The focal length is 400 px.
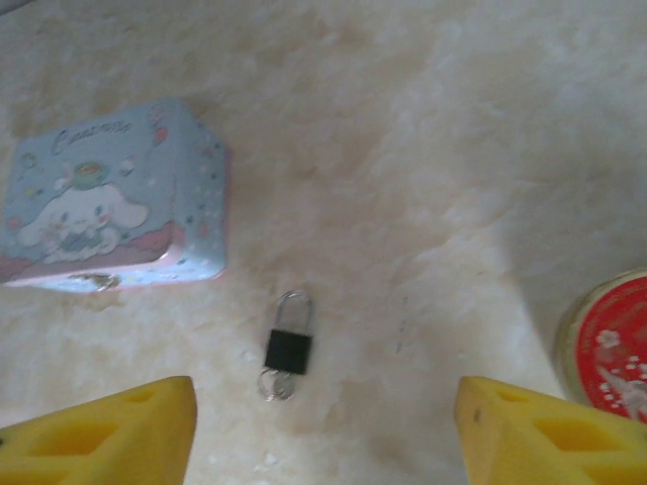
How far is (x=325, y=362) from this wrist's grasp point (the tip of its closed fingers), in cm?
19.6

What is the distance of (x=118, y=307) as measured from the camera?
1.173 ft

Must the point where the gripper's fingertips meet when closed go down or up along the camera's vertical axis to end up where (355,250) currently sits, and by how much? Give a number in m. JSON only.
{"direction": "up", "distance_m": 0.033}

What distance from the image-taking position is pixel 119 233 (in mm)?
279

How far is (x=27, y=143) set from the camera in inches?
13.33

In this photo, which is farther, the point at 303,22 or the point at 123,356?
the point at 303,22

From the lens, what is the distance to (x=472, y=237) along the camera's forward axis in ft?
0.90

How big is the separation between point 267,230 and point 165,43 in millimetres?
263

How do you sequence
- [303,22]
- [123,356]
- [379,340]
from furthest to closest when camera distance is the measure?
[303,22] → [123,356] → [379,340]

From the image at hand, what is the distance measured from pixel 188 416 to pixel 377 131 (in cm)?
27.2

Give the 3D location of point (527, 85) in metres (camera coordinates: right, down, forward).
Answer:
(0.148, -0.118, 0.287)

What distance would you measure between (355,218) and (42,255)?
9.42 inches

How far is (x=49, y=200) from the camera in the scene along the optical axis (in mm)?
312

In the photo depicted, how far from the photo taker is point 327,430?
0.890 ft

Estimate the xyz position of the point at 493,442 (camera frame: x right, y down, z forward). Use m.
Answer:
(0.033, 0.037, 0.075)

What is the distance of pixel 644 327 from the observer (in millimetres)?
196

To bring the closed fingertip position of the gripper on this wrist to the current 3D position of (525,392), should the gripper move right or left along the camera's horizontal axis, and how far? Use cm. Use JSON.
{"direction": "right", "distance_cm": 4.1}

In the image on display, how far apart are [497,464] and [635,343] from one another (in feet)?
0.56

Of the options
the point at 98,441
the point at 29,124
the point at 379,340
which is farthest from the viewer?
the point at 29,124

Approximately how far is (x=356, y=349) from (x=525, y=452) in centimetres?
21.8

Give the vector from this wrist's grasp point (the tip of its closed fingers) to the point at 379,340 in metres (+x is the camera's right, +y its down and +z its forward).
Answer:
(0.038, 0.029, 0.182)

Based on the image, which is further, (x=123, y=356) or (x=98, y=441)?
(x=123, y=356)

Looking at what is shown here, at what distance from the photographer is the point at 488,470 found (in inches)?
3.07

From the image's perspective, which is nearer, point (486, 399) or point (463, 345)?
point (486, 399)

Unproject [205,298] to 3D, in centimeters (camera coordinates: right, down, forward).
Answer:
(-9.8, 4.3, 33.0)

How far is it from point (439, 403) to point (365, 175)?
17.2 centimetres

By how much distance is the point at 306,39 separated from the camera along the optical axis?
0.36m
